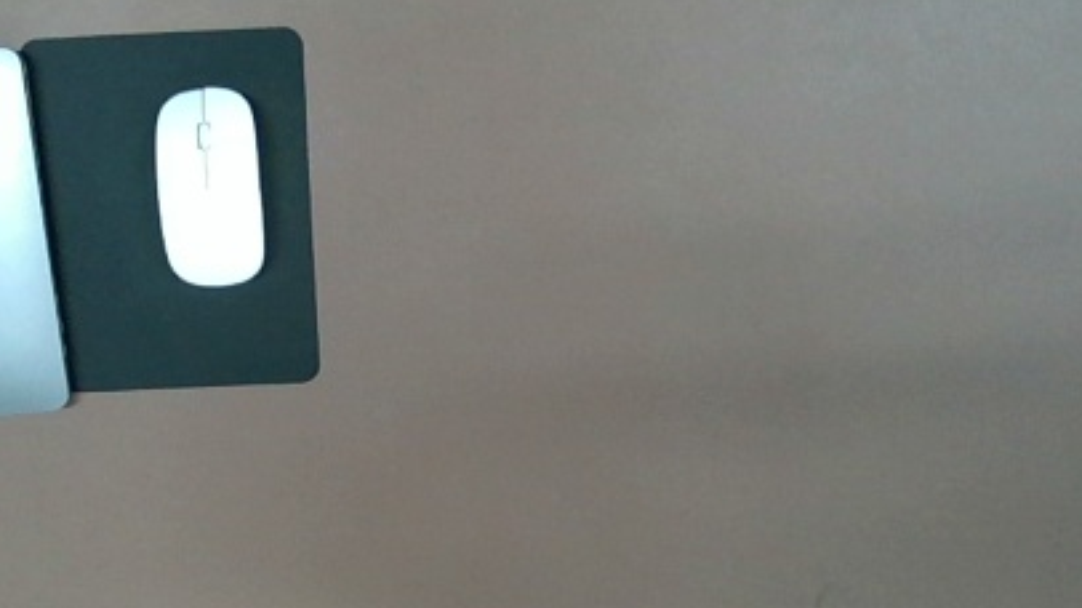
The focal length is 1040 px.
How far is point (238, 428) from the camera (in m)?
0.629
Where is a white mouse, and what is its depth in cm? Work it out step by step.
Location: (206, 126)
Edges: (201, 88), (216, 285)
Span in the image = √((216 - 201)² + (285 - 88)²) = 198 px
Real span ≈ 11.3 cm
Depth = focal length · real span / span in the image = 1040 · 11.3 / 198 = 59.4 cm
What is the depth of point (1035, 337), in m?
0.627
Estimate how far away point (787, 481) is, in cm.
63.9
